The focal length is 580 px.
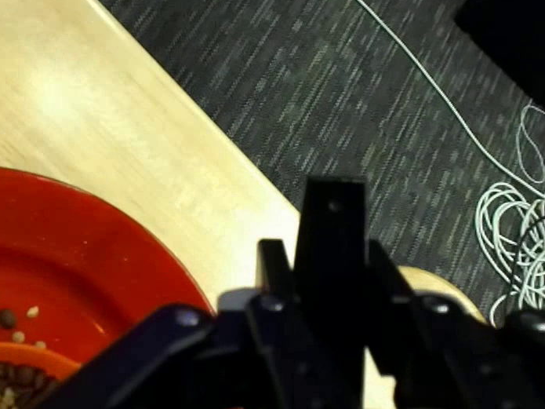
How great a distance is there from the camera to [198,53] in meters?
1.511

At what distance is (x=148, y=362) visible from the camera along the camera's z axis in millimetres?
101

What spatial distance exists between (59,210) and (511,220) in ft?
6.111

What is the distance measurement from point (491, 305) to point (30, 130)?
1.755 metres

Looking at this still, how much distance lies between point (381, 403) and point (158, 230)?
6.78 inches

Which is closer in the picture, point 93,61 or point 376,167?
point 93,61

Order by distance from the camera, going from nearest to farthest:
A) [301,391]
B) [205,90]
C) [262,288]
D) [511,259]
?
[301,391], [262,288], [205,90], [511,259]

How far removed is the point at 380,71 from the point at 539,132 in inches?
25.79

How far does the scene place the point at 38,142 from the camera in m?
0.288

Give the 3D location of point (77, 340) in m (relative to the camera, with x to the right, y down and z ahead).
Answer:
(-0.097, 0.067, 0.276)

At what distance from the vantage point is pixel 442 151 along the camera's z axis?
184.2 cm

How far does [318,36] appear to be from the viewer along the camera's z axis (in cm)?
170.7

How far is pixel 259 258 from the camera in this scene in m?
0.160

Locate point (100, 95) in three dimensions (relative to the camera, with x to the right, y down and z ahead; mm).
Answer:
(-94, -60, 308)

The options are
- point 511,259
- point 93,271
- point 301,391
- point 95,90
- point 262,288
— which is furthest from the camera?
point 511,259

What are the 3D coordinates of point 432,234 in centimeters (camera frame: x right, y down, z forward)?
(47.3, 8.9, 176.6)

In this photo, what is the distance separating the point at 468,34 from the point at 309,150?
783mm

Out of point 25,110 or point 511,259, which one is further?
point 511,259

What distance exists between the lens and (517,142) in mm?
2001

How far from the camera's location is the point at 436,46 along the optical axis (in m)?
1.916

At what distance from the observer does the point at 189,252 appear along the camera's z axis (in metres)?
0.316
